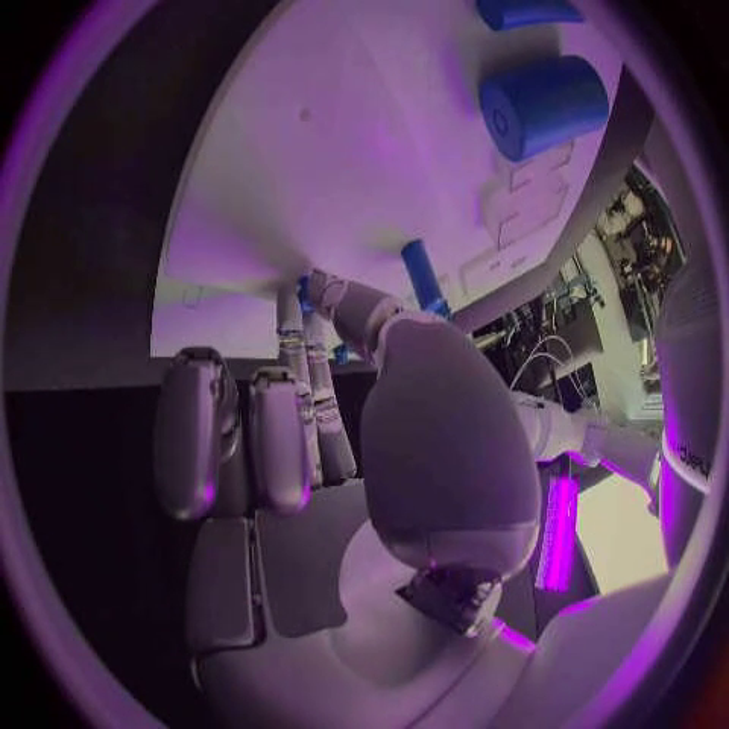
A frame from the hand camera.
camera depth of the surface at (368, 249) ... 13.6 cm
the surface at (299, 184) depth value ... 7.6 cm
farther-by the surface at (479, 167) vs the surface at (189, 225) ... 2.6 cm
camera-to-surface at (514, 217) distance ... 11.4 cm
distance camera to the surface at (495, 274) ... 23.3 cm
the surface at (375, 205) range from camera ... 10.3 cm
estimated 3D distance, the surface at (299, 184) to the surface at (514, 217) ... 15.1 cm
